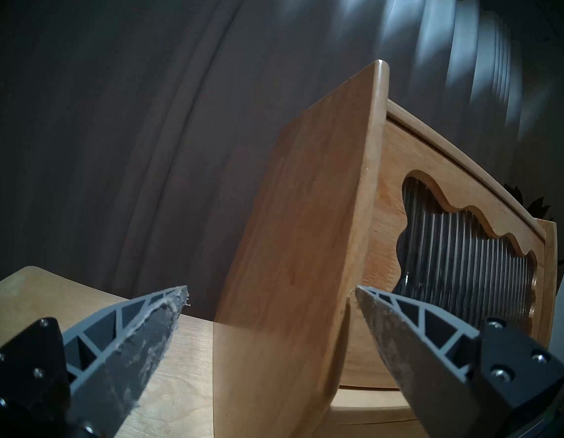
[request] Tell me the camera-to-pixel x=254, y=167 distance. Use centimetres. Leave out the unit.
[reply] 100.2
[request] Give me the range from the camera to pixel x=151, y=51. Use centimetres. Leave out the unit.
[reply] 82.0
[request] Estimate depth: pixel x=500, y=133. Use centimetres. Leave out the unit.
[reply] 133.0
